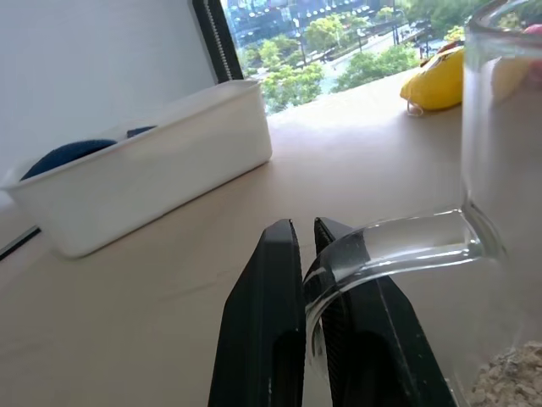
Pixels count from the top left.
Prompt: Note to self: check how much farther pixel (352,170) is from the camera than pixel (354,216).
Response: About 7 cm.

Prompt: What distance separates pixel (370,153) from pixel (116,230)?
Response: About 26 cm.

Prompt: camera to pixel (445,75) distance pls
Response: About 36 cm.

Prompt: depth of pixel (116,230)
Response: About 31 cm.

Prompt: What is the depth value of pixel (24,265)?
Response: About 33 cm.

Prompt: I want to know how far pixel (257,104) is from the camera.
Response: About 36 cm.

